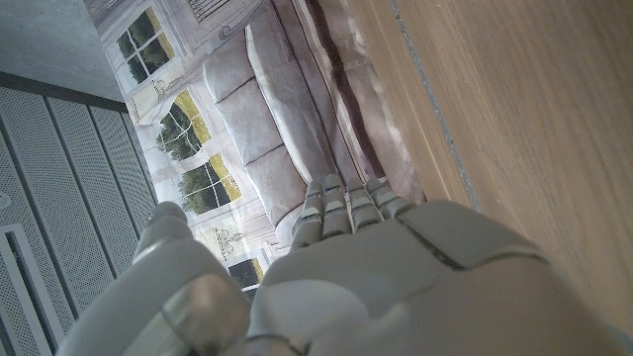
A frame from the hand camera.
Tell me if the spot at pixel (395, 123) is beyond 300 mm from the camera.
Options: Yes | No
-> Yes
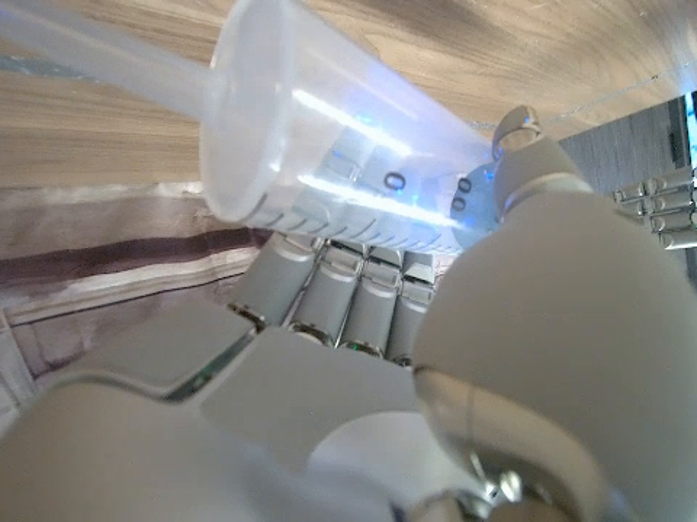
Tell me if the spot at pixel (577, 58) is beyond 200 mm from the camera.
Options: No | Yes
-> Yes
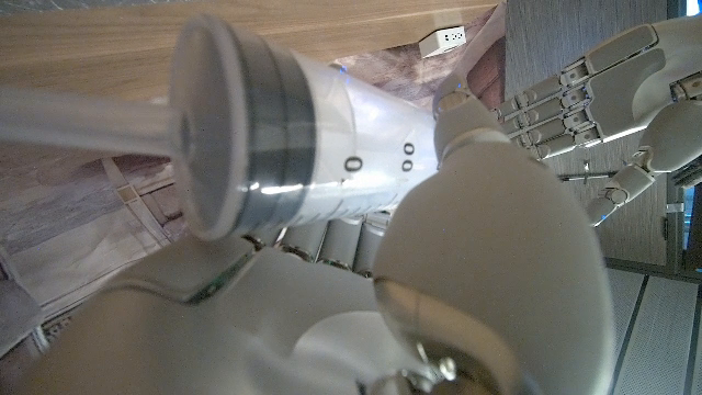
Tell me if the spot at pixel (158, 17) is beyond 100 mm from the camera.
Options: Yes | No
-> Yes
